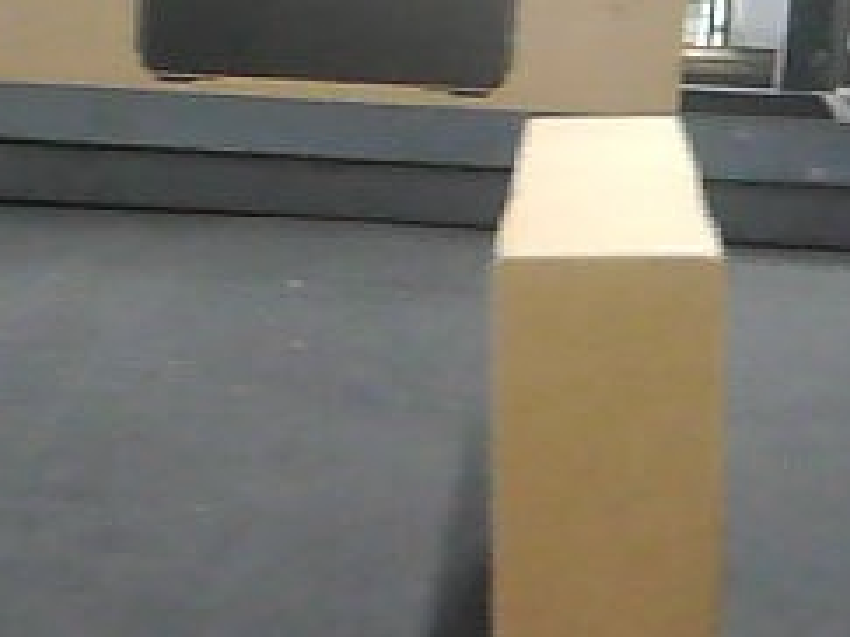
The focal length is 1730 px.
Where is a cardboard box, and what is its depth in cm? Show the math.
Pixel: (610, 295)
Opposite edges: (494, 470), (722, 470)
Apparent size = 722 - 494 = 228 px
Real size: about 5.1 cm
Distance from the camera = focal length * real size / apparent size = 1730 * 5.1 / 228 = 38.7 cm
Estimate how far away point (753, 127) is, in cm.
107.0
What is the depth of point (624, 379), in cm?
38.2
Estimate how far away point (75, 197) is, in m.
1.14
